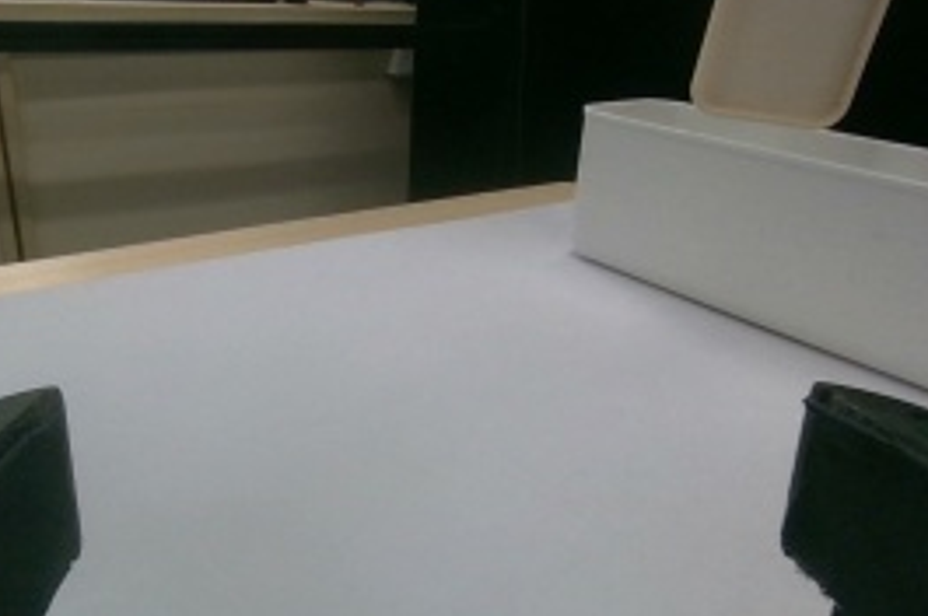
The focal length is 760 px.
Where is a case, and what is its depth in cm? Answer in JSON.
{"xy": [793, 29], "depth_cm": 38.9}
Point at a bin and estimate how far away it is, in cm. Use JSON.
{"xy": [838, 264], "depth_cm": 37.2}
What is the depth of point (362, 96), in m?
1.790
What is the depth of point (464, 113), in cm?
147.1
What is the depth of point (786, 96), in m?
0.400
